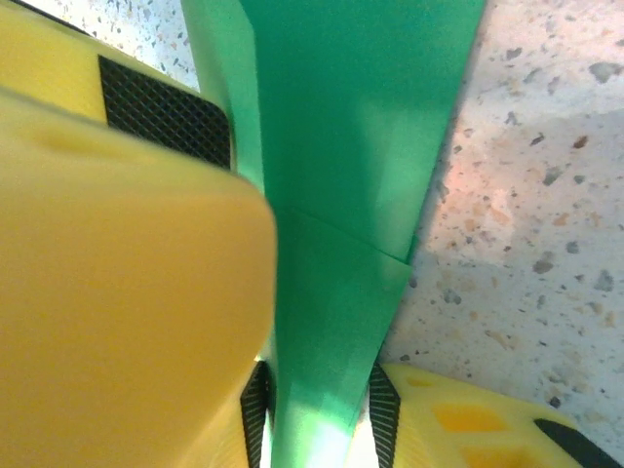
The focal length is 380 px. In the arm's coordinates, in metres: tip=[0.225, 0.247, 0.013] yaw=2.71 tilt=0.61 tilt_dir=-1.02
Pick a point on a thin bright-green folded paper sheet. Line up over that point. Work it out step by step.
Thin bright-green folded paper sheet: pixel (341, 146)
Going straight down, the gripper lands at: (319, 379)
Gap right in the image ≈ 0.006 m
Gap up in the image ≈ 0.054 m
Image right, in the arm's axes = (cos(yaw), sin(yaw)) = (cos(2.71), sin(2.71)) = (-0.908, 0.418)
Image up, in the arm's axes = (-sin(yaw), cos(yaw)) = (-0.418, -0.908)
Move = gap right * image right + gap up * image up = 0.006 * (-0.908, 0.418) + 0.054 * (-0.418, -0.908) = (-0.028, -0.047) m
Target = tip + move = (0.225, 0.247) + (-0.028, -0.047) = (0.197, 0.200) m
Distance to move = sqrt((-0.028)^2 + (-0.047)^2) = 0.055 m
Lined up already (within 0.02 m)? 0.055 >= 0.02, so no
